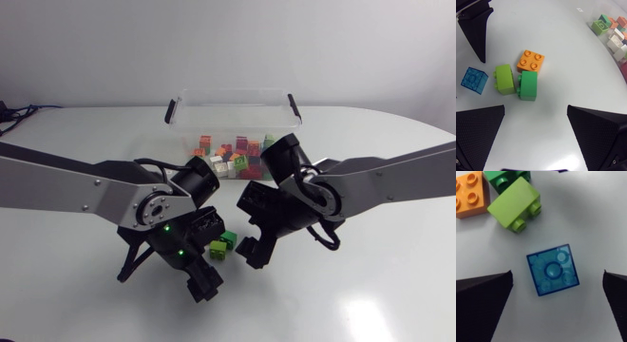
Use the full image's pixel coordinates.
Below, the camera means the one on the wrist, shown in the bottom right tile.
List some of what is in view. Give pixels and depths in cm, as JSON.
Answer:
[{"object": "orange brick", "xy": [467, 194], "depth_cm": 10.9}, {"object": "lime brick", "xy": [514, 202], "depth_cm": 9.8}, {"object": "translucent blue brick", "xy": [552, 269], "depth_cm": 11.4}]

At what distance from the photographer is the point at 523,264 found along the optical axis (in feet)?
0.431

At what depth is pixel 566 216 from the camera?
12.9cm

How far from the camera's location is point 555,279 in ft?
0.374

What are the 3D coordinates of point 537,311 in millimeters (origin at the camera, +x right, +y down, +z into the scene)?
(-4, 48, 134)

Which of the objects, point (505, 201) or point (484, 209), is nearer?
point (505, 201)

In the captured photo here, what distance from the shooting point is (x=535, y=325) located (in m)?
0.135

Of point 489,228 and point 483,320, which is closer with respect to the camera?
point 483,320

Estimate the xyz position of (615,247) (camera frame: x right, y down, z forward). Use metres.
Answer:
(0.065, -0.006, 0.131)

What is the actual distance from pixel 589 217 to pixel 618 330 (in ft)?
0.375

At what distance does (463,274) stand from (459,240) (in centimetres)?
3.1

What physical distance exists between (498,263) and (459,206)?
5.6cm

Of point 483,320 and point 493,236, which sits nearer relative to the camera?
point 483,320

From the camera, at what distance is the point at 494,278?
0.087 metres

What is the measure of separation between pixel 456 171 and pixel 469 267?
9.3 cm

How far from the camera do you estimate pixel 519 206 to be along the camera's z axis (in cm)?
9.8

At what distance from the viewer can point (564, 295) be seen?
0.133 m

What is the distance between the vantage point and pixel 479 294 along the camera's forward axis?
7.0 centimetres
